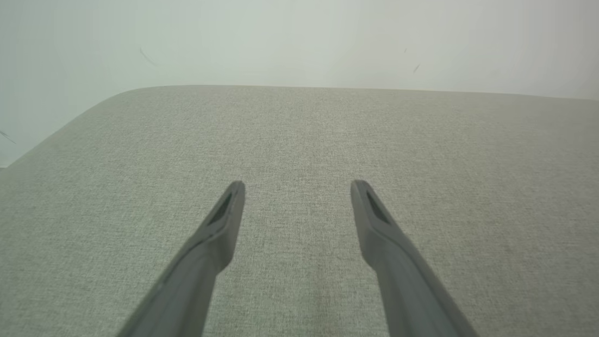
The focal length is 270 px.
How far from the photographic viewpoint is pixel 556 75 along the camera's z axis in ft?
1.95

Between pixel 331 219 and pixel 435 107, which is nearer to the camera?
pixel 331 219

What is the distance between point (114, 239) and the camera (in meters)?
0.19

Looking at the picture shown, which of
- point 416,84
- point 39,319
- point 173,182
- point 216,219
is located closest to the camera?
point 216,219

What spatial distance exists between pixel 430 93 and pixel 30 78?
846mm

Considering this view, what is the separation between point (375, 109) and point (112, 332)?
1.169 ft

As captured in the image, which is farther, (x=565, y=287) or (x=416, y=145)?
(x=416, y=145)

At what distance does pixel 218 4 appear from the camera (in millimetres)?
529

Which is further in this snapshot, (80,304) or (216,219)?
(80,304)

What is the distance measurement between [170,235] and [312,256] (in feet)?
0.35

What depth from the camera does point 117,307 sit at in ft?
0.51

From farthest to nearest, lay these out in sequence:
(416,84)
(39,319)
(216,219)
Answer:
(416,84) → (39,319) → (216,219)

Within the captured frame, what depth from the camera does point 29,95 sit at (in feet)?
1.94

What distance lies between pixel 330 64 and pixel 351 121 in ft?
1.04

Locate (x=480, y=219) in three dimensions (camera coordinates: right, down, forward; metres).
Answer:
(0.146, 0.041, 0.208)

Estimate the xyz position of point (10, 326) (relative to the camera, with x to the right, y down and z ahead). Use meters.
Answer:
(-0.180, 0.098, 0.143)

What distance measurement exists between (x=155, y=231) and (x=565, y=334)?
0.28m

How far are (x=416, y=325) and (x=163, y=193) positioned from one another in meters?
0.22

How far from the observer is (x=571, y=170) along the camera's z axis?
256 mm

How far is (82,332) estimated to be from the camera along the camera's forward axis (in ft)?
0.47

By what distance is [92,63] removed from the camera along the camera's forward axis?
0.57 m

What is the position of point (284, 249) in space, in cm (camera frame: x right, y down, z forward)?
(-1.1, 5.8, 18.6)

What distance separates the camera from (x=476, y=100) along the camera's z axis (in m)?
0.42
